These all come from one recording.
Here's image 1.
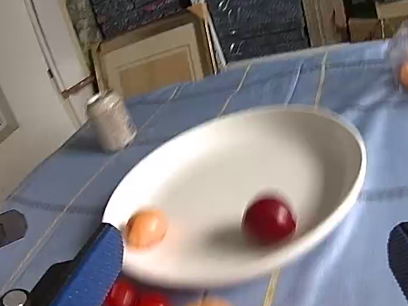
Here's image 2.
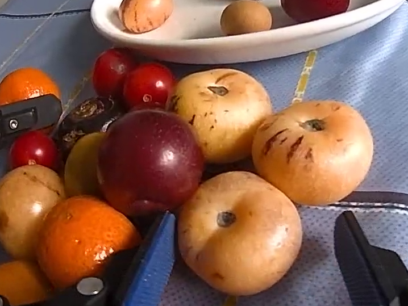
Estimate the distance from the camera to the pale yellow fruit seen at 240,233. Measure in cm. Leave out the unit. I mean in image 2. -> 10.6
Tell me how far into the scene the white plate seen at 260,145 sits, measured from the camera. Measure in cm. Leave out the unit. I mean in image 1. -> 40.8
